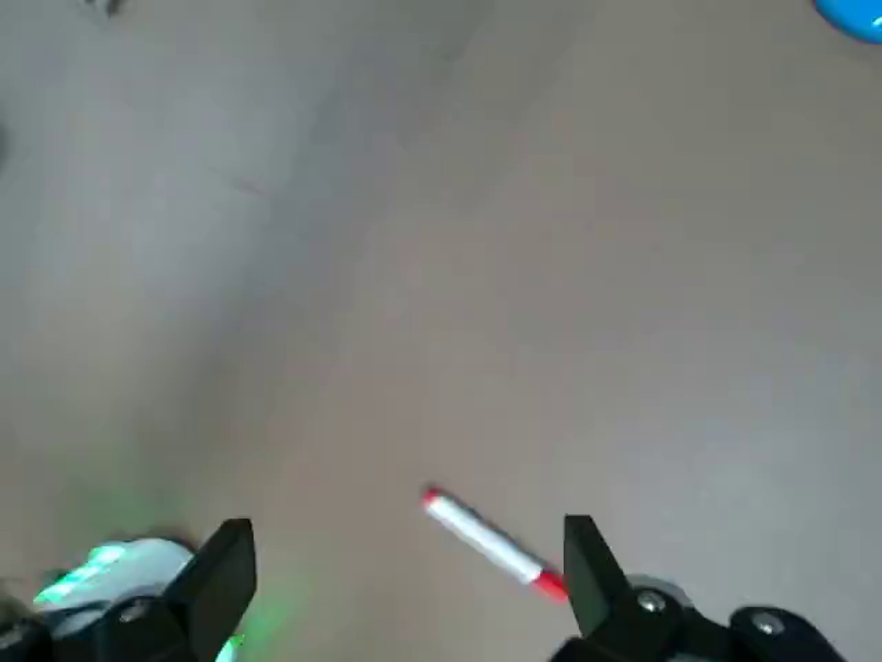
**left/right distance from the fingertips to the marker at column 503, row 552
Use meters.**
0.060 meters right

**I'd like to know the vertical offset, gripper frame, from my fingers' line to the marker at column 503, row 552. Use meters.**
0.167 meters down

